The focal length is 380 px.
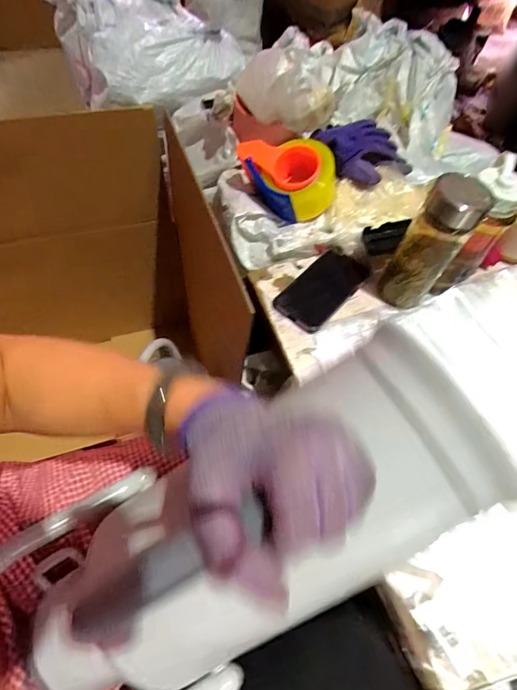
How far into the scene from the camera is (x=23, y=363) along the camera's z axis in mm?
305

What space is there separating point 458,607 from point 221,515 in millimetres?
364

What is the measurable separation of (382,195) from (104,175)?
82.4 cm

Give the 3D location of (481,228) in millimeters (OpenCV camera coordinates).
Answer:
(297, -156, 509)

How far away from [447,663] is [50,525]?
40.2 cm

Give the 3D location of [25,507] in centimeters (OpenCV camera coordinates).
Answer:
(-25.7, 17.9, 41.9)

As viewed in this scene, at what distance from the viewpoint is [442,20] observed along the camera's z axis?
189.8cm

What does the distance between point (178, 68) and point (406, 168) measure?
0.54 m

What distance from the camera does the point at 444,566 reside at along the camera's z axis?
0.41 metres

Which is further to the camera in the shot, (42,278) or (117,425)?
(42,278)

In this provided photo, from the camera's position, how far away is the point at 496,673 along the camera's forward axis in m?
0.37

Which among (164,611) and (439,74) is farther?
(439,74)

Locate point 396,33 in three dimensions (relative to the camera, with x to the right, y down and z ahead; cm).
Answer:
(37.0, -83.6, 102.2)

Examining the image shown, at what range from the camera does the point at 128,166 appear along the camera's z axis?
1.05 metres

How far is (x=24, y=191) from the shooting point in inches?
28.66

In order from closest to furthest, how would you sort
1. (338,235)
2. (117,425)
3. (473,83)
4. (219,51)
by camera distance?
(117,425), (338,235), (219,51), (473,83)

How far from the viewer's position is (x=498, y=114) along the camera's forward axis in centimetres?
199.6

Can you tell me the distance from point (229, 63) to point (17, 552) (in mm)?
966

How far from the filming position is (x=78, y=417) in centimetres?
31.2

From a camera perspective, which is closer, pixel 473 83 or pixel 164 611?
pixel 164 611

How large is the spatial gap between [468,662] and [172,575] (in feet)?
1.17

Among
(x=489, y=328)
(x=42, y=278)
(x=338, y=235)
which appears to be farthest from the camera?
(x=42, y=278)

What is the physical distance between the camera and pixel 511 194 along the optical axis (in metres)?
0.47
